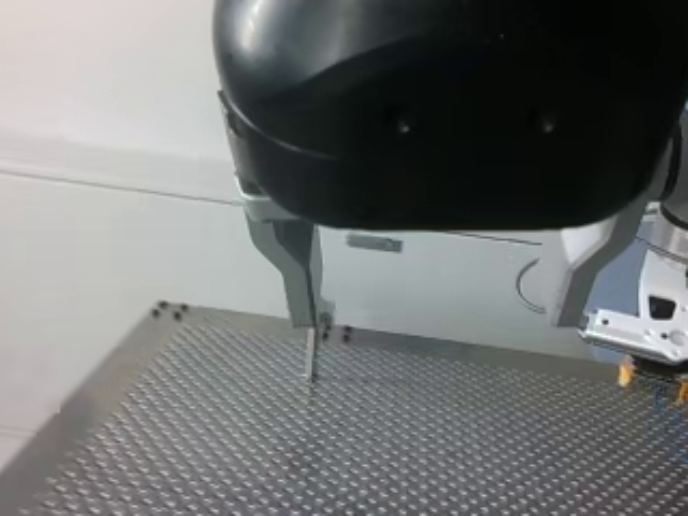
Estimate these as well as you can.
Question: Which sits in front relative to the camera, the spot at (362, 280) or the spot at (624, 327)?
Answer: The spot at (624, 327).

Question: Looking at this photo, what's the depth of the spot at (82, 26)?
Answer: 1.52 m.

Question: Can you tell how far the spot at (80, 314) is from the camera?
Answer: 1.54 m.

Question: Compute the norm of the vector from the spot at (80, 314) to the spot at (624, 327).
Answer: 1.31 m.

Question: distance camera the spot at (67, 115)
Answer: 1.60 m.

